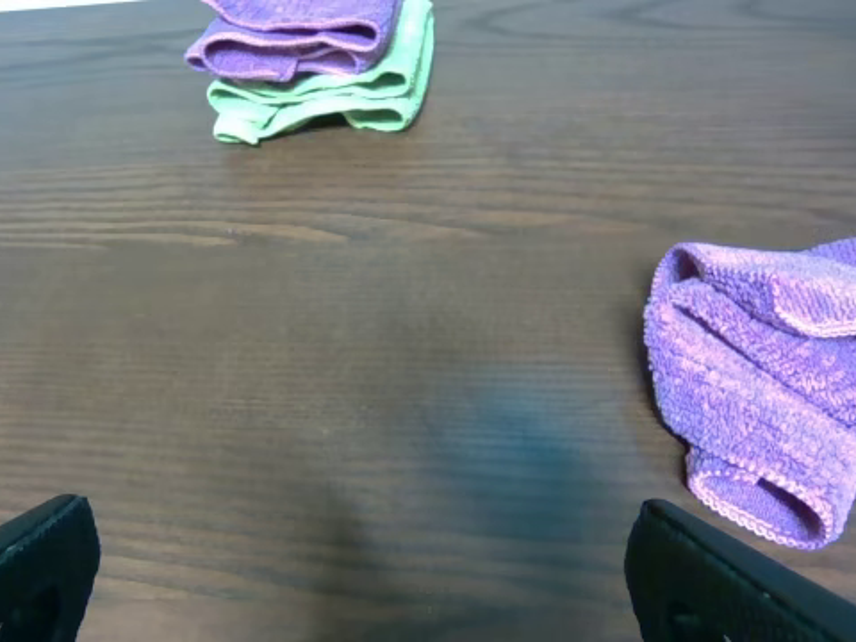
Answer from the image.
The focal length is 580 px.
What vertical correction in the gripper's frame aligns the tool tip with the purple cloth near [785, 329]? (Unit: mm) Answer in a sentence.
Move the gripper 25 mm down.
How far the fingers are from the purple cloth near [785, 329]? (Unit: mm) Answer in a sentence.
Distance is 205 mm.
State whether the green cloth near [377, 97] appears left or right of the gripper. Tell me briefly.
Right, as far as I can tell.
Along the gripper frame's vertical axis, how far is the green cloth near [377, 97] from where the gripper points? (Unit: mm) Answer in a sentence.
Offset is 39 mm up.
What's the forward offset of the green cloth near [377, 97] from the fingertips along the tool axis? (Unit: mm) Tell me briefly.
About 315 mm, forward only.
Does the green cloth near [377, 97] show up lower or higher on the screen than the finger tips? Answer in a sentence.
The green cloth near [377, 97] is higher in the frame.
